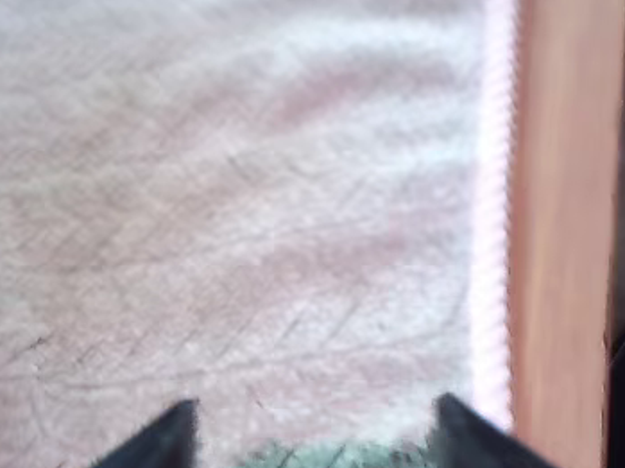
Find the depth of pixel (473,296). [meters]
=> The camera sees pixel (473,296) at a depth of 0.235 meters.
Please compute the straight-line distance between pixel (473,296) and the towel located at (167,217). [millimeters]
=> Measured in 3D, the distance from pixel (473,296) to the towel located at (167,217) is 108 millimeters.
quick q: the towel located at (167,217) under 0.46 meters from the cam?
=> yes
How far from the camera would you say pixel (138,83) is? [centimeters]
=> Pixel (138,83) has a depth from the camera of 31.2 centimeters.
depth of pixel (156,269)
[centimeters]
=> Pixel (156,269) appears at a camera distance of 26.8 centimeters.
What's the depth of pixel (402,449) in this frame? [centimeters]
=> From the viewpoint of this photo, pixel (402,449) is 22.0 centimeters away.
